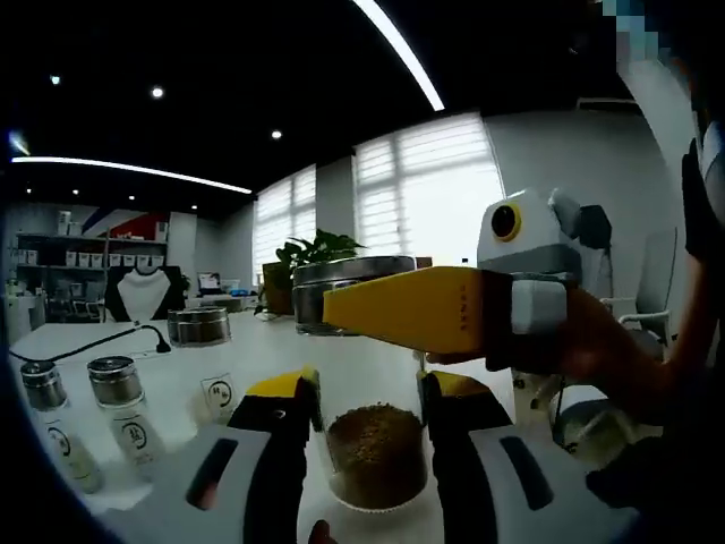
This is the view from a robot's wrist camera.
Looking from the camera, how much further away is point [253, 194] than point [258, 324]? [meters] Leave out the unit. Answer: 3.28
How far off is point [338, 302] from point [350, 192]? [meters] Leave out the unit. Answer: 2.99
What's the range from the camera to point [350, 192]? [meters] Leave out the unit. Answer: 2.88
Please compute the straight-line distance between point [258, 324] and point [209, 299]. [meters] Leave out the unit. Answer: 2.23
